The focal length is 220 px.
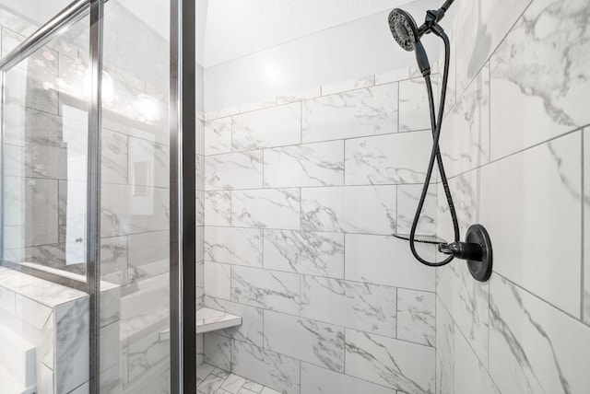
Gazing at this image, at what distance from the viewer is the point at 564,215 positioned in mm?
327

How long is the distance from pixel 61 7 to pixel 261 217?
116cm

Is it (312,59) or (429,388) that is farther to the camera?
(312,59)

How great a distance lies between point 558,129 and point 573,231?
156mm

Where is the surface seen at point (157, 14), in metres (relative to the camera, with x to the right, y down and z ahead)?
(-0.28, -0.37, 0.45)

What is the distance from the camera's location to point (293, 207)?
1.34 metres

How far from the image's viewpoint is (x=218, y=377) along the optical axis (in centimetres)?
148

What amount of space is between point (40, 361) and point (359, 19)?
66.1 inches

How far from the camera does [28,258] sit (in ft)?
1.17

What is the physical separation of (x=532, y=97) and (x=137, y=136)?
0.75m

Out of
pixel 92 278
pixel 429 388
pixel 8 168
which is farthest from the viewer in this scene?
pixel 429 388

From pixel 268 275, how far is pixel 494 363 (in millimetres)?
1085

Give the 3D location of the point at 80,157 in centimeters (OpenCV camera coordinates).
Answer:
(-39, -7, 40)

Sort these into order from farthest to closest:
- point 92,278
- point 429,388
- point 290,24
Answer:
point 290,24 > point 429,388 > point 92,278

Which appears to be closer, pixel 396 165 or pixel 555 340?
pixel 555 340

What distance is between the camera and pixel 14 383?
35 centimetres

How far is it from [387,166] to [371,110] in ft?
1.01

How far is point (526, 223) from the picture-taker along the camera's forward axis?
16.4 inches

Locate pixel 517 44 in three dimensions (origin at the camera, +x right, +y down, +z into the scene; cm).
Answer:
(45, -31, 44)

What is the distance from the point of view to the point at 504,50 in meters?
0.49

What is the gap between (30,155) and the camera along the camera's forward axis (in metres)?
0.35

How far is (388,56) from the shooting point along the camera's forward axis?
1136 millimetres
